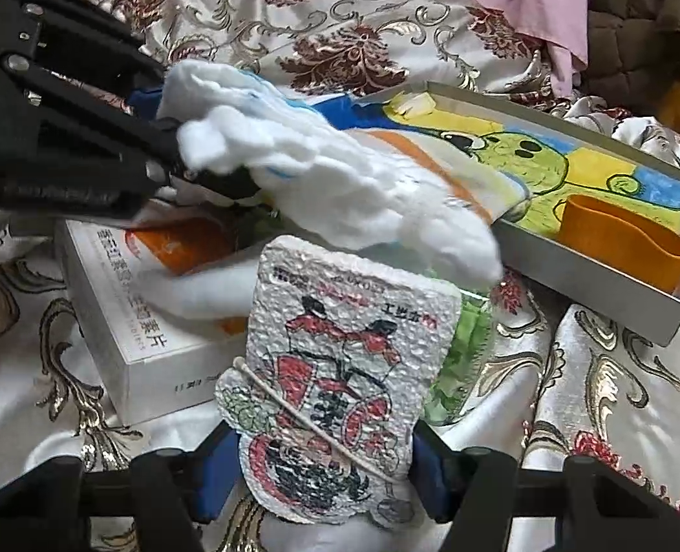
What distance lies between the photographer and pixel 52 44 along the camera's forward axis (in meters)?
0.135

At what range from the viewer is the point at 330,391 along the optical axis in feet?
0.390

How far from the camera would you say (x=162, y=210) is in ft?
0.734

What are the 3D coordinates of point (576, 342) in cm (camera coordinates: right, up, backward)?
(13.7, -3.6, -25.2)

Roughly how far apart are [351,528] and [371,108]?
1.389 feet

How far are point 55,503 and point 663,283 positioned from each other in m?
0.321

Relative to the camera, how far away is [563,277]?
0.276 metres

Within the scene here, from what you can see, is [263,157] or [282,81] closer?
[263,157]

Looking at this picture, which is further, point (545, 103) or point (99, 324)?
point (545, 103)

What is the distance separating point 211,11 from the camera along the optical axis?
60.0 centimetres

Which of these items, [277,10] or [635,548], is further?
[277,10]

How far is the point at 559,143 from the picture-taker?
465mm

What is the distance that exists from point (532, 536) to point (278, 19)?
2.253ft

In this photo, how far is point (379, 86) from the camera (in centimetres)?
60.6

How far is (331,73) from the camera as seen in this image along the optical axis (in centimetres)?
59.2

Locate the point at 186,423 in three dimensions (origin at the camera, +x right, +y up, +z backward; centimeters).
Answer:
(-6.5, -6.2, -18.9)

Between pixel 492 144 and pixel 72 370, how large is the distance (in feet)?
1.438

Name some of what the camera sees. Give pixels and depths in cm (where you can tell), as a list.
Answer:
- orange band (620, 241)
- yellow-green cartoon cloth (563, 157): 44.7 cm
- floral satin bedspread (673, 416): 22.6 cm
- shallow grey box (620, 294): 25.3 cm
